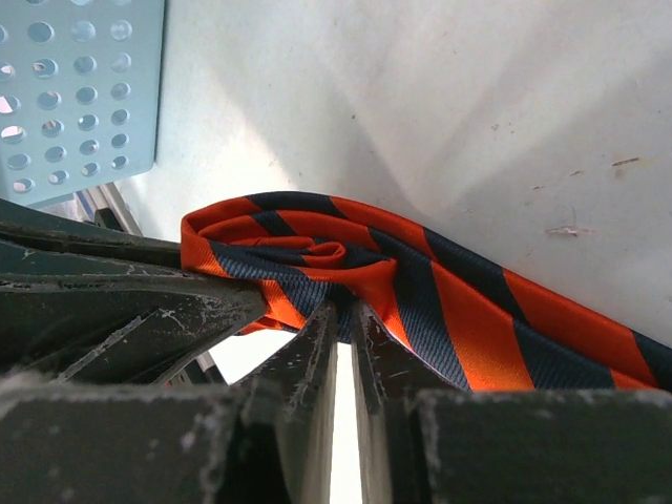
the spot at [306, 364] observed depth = 9.3cm
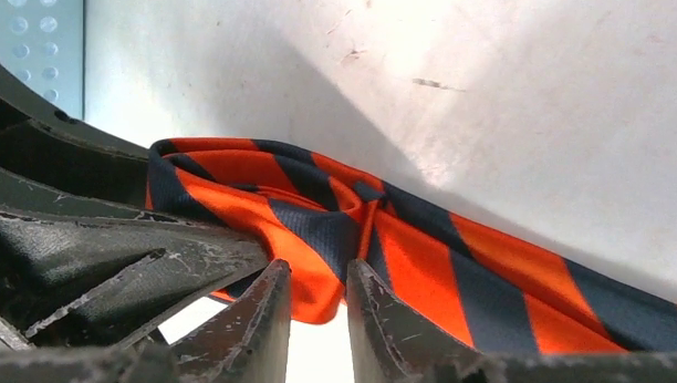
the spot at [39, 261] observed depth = 14.4cm
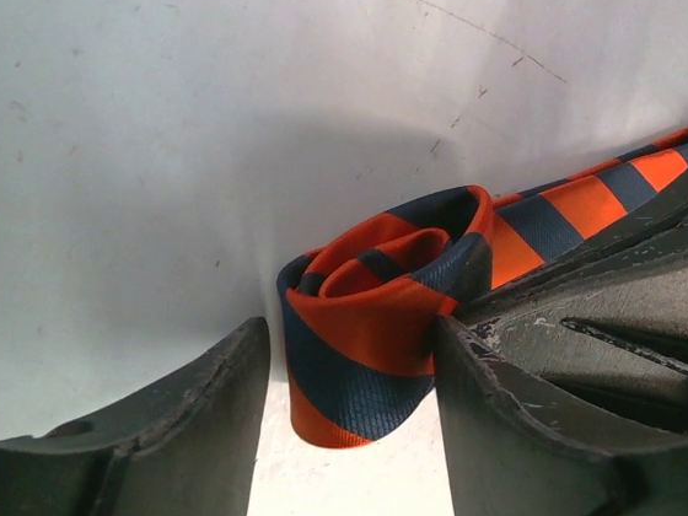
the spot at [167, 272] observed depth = 13.5cm
